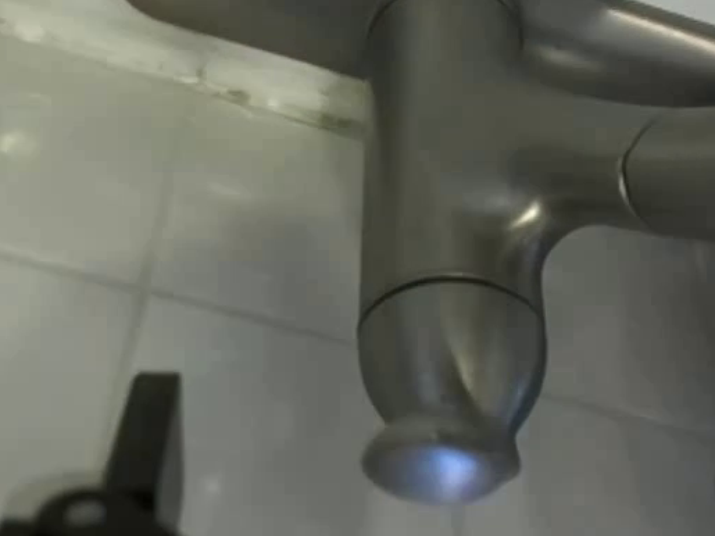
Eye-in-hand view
Would you mind estimating how wide the spout seen at (450, 333) is?
Answer:
I'd estimate 44 millimetres.
